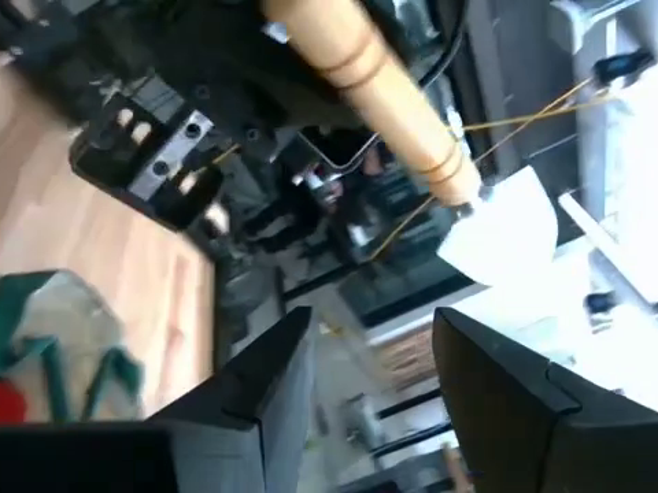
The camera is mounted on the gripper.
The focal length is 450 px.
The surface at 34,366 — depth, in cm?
24.3 cm.
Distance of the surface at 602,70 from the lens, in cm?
310.8 cm.
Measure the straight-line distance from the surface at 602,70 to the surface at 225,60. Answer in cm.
375.8 cm.
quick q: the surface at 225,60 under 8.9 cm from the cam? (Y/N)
N.
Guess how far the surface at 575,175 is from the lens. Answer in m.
4.115 m.
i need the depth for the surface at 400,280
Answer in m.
5.383 m.
